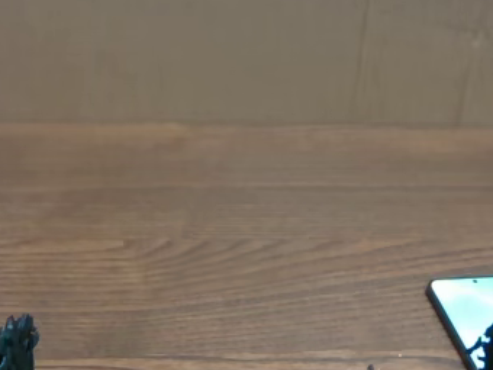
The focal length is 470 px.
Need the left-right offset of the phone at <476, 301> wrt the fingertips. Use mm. right by 153
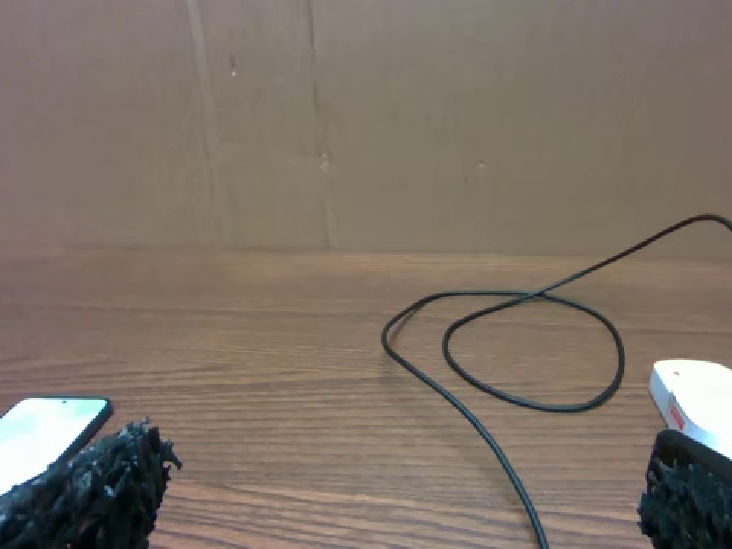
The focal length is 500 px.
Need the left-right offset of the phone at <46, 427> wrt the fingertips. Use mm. left by 262
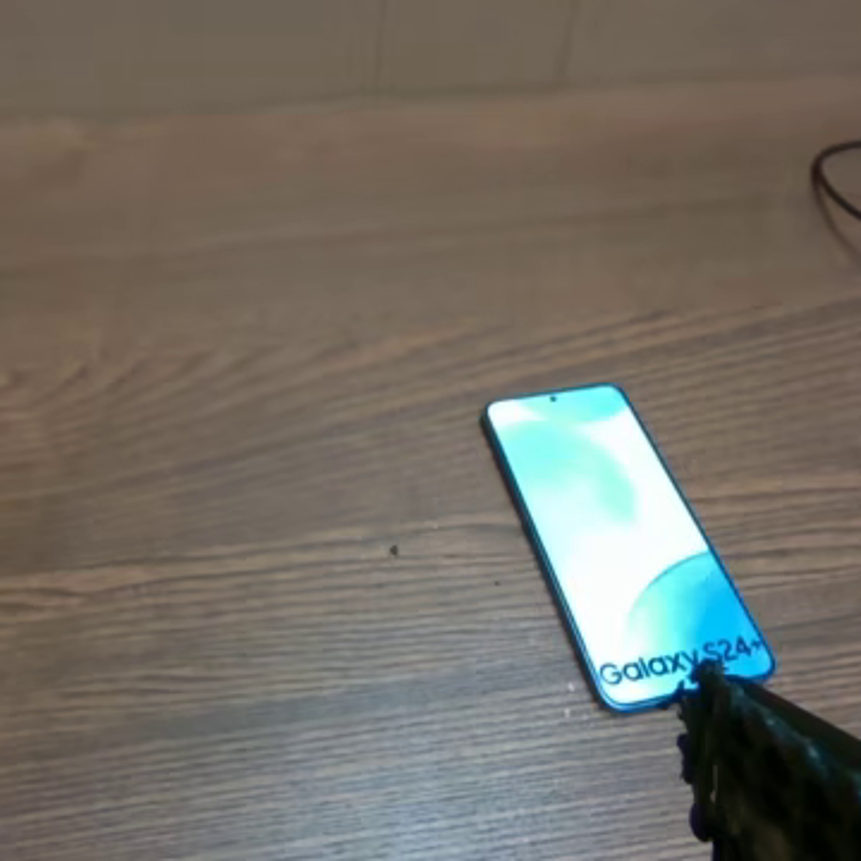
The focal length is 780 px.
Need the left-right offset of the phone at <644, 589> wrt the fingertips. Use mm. right by 136
